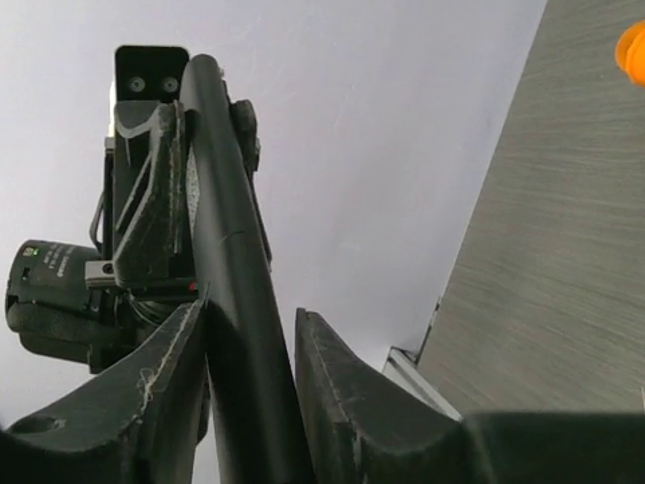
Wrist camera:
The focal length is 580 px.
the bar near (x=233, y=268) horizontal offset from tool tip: Left 0.3 cm.
